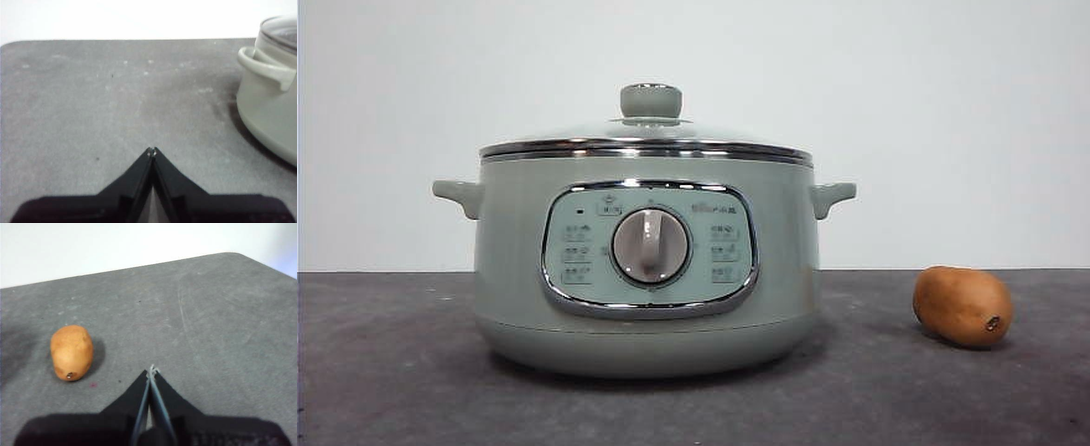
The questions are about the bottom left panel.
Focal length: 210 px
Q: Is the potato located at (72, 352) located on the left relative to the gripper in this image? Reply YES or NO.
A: YES
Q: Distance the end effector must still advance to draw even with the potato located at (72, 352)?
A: Something like 0.138 metres.
